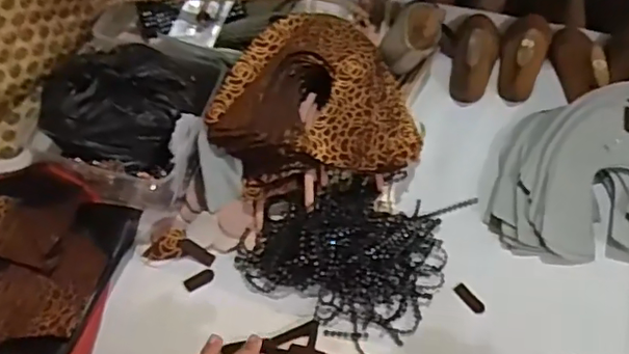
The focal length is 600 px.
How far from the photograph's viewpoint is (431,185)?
23.56 inches

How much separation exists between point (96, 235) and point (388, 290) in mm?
262

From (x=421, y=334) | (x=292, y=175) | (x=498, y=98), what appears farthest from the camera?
(x=498, y=98)

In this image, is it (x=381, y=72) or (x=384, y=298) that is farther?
(x=381, y=72)

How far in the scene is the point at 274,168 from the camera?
55.1 cm

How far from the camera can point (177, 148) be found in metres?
0.546

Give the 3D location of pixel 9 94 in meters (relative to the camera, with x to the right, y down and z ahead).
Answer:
(-0.328, -0.088, 0.647)

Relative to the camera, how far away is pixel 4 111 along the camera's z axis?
0.657m

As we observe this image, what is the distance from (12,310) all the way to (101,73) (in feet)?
0.723

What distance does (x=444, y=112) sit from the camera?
0.661 metres

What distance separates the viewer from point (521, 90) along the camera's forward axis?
65.8 centimetres

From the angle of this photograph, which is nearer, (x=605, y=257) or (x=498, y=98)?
(x=605, y=257)

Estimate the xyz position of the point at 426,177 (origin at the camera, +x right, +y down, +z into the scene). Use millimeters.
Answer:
(114, 0, 606)

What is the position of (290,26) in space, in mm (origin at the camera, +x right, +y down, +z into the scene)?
(-24, -154, 611)

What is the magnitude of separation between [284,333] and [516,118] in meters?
0.346

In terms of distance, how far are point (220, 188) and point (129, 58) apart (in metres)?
0.161

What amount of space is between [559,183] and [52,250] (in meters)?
0.471

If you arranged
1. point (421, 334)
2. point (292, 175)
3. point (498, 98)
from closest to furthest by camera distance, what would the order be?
point (421, 334) → point (292, 175) → point (498, 98)

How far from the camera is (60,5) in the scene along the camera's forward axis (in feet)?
2.181

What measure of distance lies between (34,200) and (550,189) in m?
0.488

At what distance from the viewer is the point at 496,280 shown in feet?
1.757

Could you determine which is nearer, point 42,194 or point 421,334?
point 421,334

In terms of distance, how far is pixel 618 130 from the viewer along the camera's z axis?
1.946 feet
